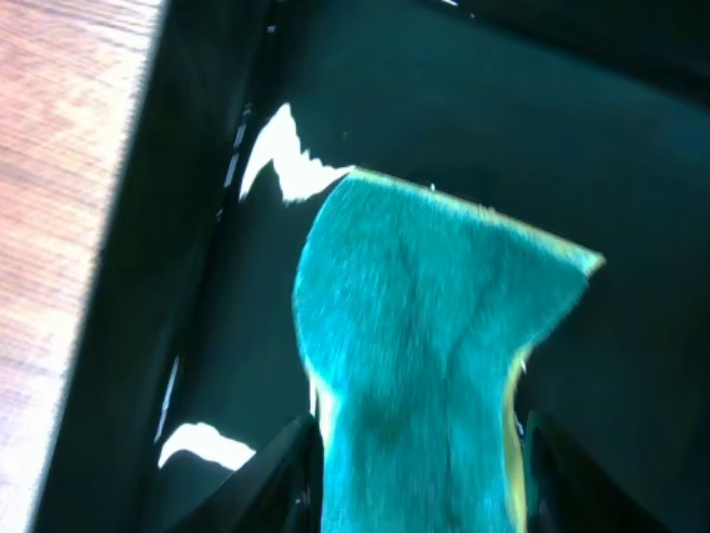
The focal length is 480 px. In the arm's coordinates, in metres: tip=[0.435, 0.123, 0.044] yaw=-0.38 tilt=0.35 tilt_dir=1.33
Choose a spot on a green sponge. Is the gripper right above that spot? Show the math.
Green sponge: pixel (438, 286)
Where the gripper would land: (429, 358)
Offset right in the picture: about 0.003 m
Offset up in the picture: about 0.027 m
Picture right, in the arm's axes = (cos(yaw), sin(yaw)) = (cos(-0.38), sin(-0.38)) = (0.929, -0.371)
Picture up, in the arm's axes = (-sin(yaw), cos(yaw)) = (0.371, 0.929)
Move = offset right * picture right + offset up * picture up = 0.003 * (0.929, -0.371) + 0.027 * (0.371, 0.929) = (0.013, 0.024) m
Goal = tip + move = (0.435, 0.123) + (0.013, 0.024) = (0.448, 0.147) m
Distance to move = sqrt(0.013^2 + 0.024^2) = 0.027 m
Lined up (within 0.02 m)? 0.027 >= 0.02, so no
